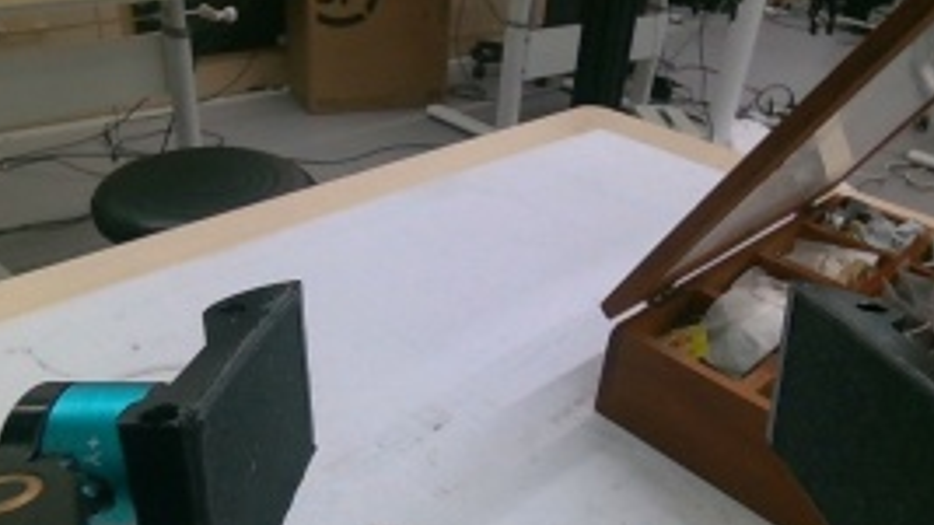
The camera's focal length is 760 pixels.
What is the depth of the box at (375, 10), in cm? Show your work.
Physical size: about 54.0 cm
Opposite edges: (288, 7), (448, 13)
Size in the image = sqrt((448 - 288)^2 + (13 - 7)^2) = 160 px
Depth = focal length * physical size / size in the image = 760 * 54.0 / 160 = 256.5 cm
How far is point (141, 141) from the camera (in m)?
2.363
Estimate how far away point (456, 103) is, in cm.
277.2
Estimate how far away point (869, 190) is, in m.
2.415
